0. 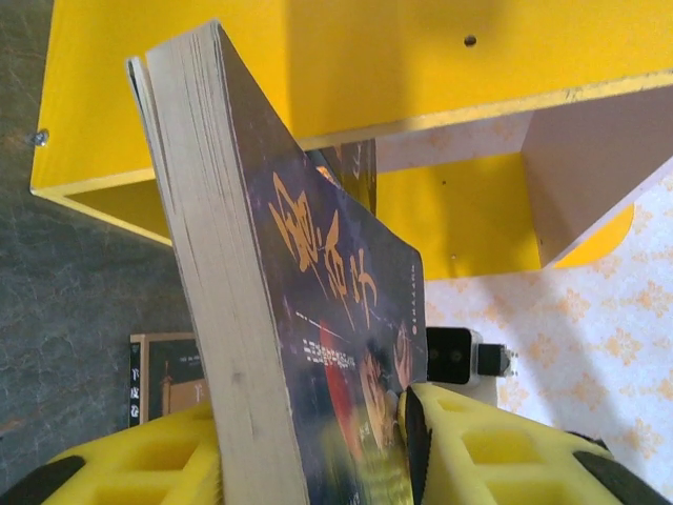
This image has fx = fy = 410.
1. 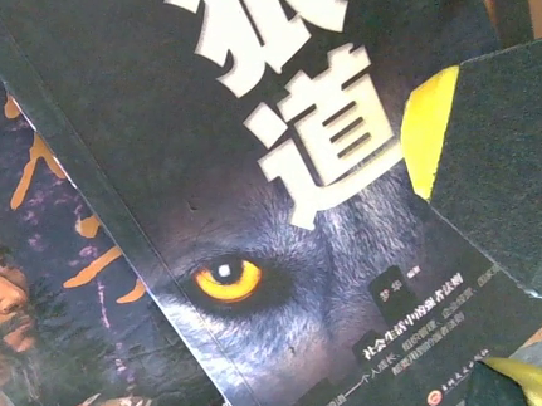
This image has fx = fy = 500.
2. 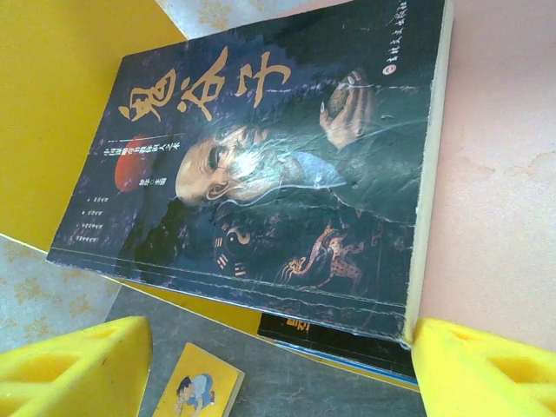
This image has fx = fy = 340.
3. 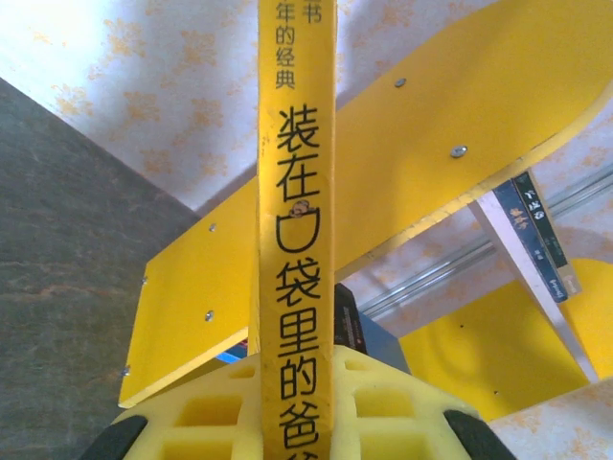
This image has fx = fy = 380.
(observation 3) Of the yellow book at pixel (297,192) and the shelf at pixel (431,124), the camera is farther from the shelf.
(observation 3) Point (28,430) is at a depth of 31.5 cm.
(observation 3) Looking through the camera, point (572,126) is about 22.9 cm away.
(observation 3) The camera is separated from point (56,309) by 38.9 cm.
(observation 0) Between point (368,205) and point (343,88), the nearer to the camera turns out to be point (343,88).
